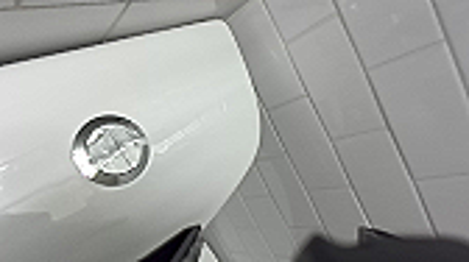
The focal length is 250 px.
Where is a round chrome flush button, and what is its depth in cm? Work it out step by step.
Location: (110, 149)
Edges: (111, 115), (111, 185)
Span in pixels = 185 − 115 = 70 px
Real span ≈ 5.9 cm
Depth = focal length × real span ÷ span in pixels = 250 × 5.9 ÷ 70 = 21.1 cm
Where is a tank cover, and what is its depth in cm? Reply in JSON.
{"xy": [174, 85], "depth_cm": 26.4}
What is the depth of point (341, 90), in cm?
32.7
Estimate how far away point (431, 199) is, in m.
0.32
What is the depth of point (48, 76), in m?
0.20
